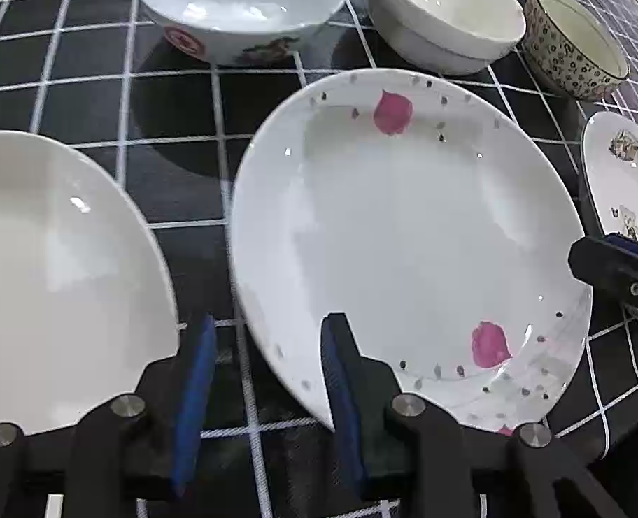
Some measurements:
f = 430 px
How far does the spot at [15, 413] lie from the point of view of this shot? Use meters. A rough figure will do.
The distance from the camera to the spot at [15, 413] is 0.13 m.
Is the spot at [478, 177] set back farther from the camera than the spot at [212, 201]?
yes
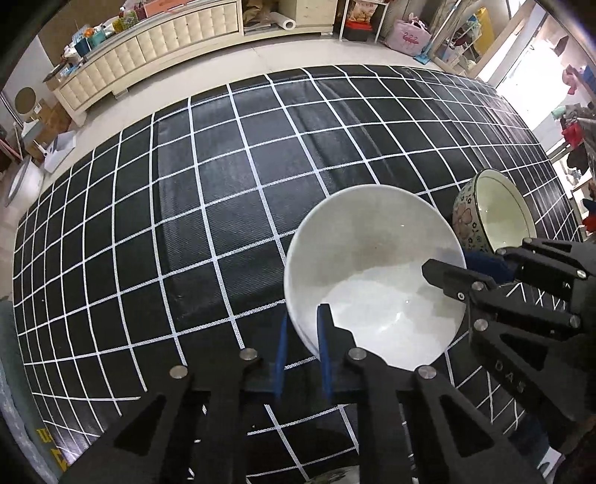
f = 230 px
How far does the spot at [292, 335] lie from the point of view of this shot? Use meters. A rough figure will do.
The distance from the camera to the spot at [292, 335] is 0.16 m.
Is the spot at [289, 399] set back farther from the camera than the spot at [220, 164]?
no
